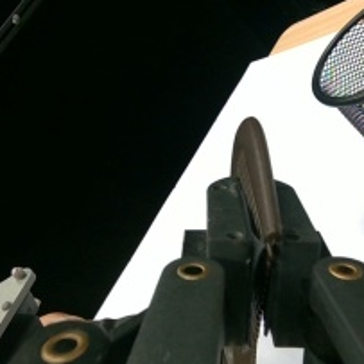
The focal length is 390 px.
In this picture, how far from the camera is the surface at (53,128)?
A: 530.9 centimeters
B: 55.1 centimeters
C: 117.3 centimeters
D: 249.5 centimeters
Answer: C
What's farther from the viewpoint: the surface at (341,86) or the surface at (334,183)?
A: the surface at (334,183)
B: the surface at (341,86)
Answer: A
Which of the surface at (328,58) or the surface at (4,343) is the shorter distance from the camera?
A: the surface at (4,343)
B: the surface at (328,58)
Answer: A
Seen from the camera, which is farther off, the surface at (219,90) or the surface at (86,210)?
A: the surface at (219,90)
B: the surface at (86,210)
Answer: A
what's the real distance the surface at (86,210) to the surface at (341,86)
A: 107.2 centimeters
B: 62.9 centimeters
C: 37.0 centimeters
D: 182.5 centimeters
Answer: A
